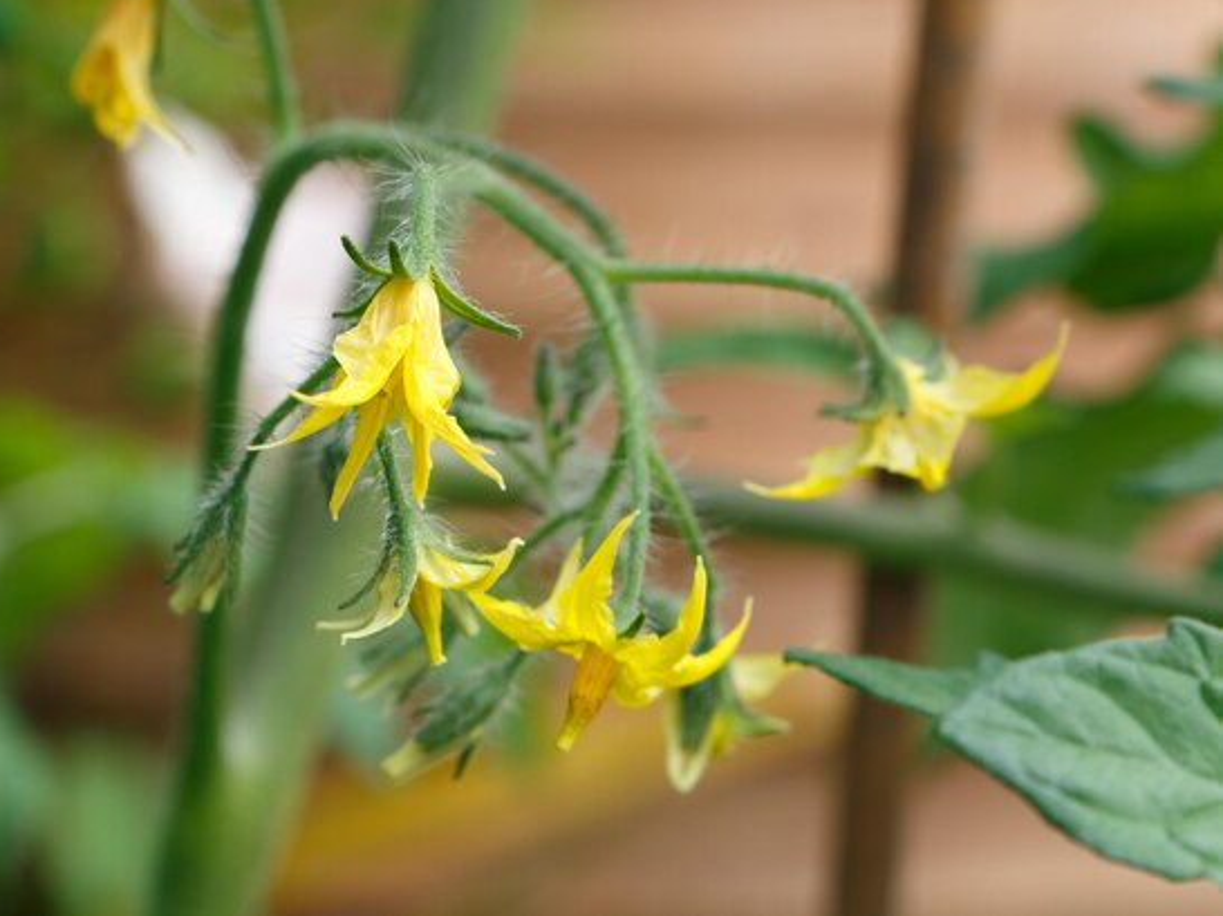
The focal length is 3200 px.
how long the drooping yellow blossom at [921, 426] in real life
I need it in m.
Somewhere around 0.024 metres.
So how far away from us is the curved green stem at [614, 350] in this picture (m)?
I'd say 0.225 metres.
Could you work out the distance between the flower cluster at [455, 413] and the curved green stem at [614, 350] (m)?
Just about 0.013 metres.
